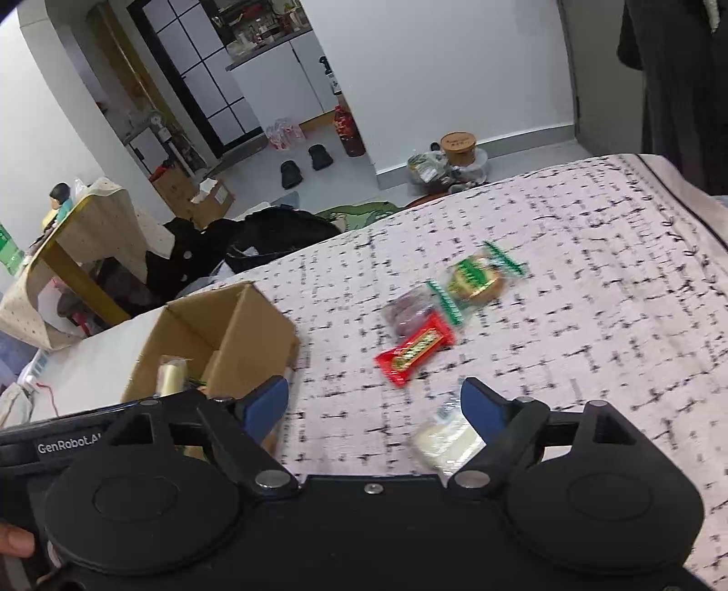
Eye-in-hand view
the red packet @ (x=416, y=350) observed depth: 292 mm.
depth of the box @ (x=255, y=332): 297 mm.
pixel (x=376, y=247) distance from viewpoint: 418 mm.
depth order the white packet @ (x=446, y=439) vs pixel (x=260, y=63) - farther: Pixel (x=260, y=63).
